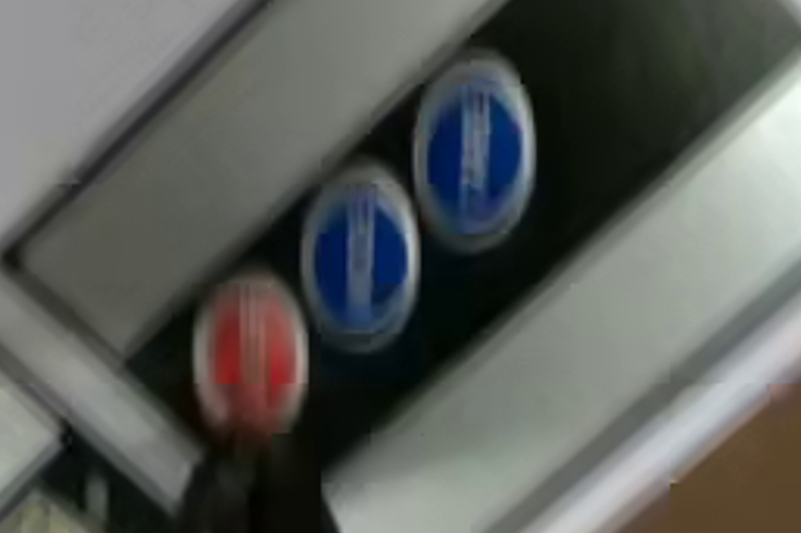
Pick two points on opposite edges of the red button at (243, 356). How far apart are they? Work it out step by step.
Actual size ~ 1.1 cm
Opposite edges: (194, 356), (306, 356)
Size in the image = 306 - 194 = 112 px
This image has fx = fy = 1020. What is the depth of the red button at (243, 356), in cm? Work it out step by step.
Depth = focal length * actual size / size in the image = 1020 * 1.1 / 112 = 10.0 cm
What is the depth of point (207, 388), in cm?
9.7
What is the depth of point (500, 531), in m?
0.100
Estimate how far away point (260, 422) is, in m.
0.098
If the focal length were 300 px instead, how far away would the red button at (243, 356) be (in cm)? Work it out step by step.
Depth = focal length * actual size / size in the image = 300 * 1.1 / 112 = 2.9 cm
